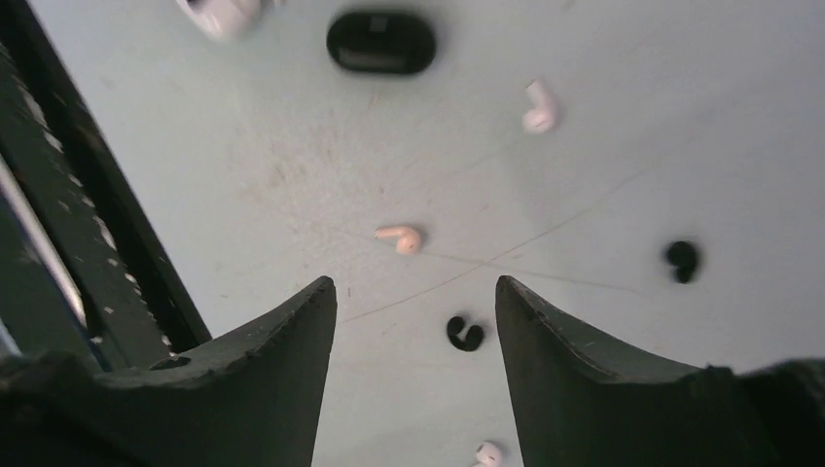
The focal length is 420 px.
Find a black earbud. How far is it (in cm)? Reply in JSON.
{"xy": [471, 342], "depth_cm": 28.1}
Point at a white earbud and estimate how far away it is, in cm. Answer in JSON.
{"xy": [540, 117], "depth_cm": 25.8}
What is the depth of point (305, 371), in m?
0.11
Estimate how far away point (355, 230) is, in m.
0.29
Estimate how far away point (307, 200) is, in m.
0.29
